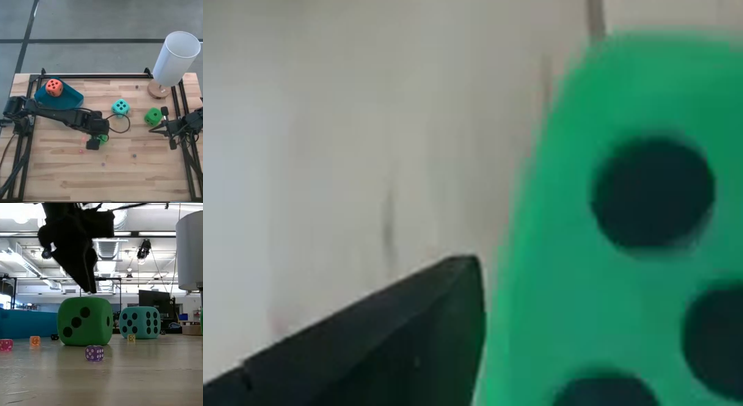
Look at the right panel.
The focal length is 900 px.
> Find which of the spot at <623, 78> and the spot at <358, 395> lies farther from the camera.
the spot at <623, 78>
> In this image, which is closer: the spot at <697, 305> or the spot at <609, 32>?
the spot at <697, 305>
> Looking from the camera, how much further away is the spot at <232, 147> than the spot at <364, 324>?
0.146 m
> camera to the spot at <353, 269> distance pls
0.226 m
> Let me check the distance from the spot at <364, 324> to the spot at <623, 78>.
0.049 m
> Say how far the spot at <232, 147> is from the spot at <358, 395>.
0.164 m
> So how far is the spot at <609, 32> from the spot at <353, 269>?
0.083 m
